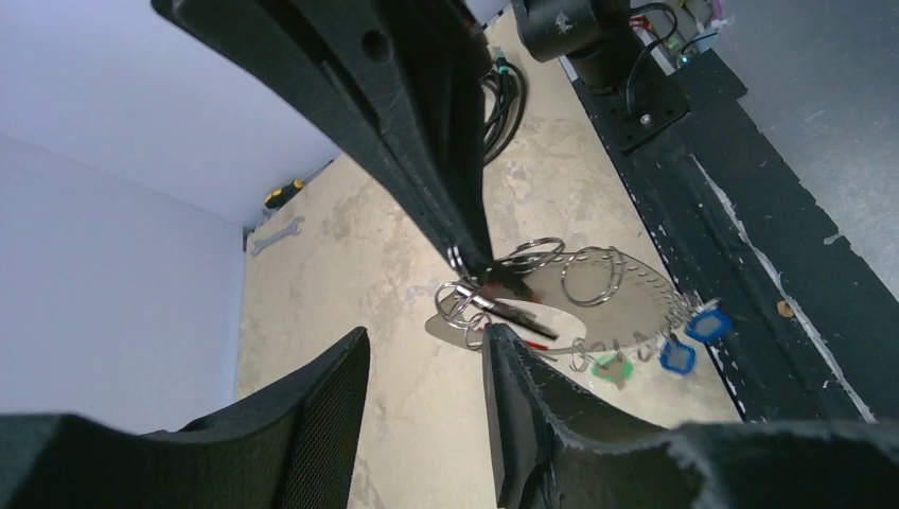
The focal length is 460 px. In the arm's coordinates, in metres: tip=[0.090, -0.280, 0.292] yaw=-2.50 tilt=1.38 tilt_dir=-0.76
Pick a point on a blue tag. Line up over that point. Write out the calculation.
Blue tag: pixel (709, 323)
Going straight down, the gripper lands at: (687, 421)
Offset right in the picture: about 0.032 m
Offset up in the picture: about 0.067 m
Picture right, in the arm's axes = (cos(yaw), sin(yaw)) = (cos(-2.50), sin(-2.50)) = (-0.801, -0.598)
Picture up, in the arm's axes = (-sin(yaw), cos(yaw)) = (0.598, -0.801)
Move = offset right * picture right + offset up * picture up = 0.032 * (-0.801, -0.598) + 0.067 * (0.598, -0.801) = (0.014, -0.073) m
Target = tip + move = (0.090, -0.280) + (0.014, -0.073) = (0.104, -0.353) m
Length of the move = sqrt(0.014^2 + (-0.073)^2) = 0.074 m
Already lined up (within 0.02 m)? 0.074 >= 0.02, so no
